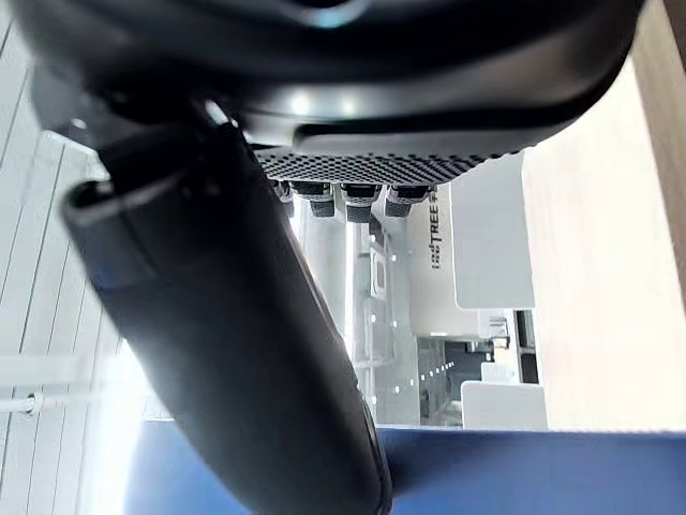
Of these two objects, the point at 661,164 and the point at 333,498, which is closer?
the point at 333,498

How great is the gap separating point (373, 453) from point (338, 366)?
25mm

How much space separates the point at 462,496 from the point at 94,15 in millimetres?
129

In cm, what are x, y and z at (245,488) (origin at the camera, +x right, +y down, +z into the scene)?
(-2.0, 4.4, 6.2)

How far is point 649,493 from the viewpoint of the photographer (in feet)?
0.265

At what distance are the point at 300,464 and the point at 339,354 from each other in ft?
0.069

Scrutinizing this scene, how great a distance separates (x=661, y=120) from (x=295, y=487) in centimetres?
17.3

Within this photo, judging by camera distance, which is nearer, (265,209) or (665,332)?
(265,209)

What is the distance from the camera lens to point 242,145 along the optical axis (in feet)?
0.174

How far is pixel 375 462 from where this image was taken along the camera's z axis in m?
0.074

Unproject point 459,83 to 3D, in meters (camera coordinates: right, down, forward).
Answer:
(0.016, -0.027, 0.048)

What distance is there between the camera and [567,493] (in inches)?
3.42

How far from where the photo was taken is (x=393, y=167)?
0.077 m

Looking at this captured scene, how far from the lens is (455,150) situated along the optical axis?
6.4 centimetres

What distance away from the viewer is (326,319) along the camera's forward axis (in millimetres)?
64

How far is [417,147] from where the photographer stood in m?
0.065

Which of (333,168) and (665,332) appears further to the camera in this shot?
(665,332)

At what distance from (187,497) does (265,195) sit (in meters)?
0.119

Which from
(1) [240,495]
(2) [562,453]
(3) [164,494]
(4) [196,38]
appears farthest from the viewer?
(3) [164,494]

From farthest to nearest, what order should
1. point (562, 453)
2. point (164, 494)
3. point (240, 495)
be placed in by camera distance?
point (164, 494), point (562, 453), point (240, 495)

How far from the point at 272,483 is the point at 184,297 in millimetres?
40

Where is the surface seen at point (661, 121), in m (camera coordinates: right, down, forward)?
(0.120, -0.054, 0.121)

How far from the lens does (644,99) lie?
0.420 ft
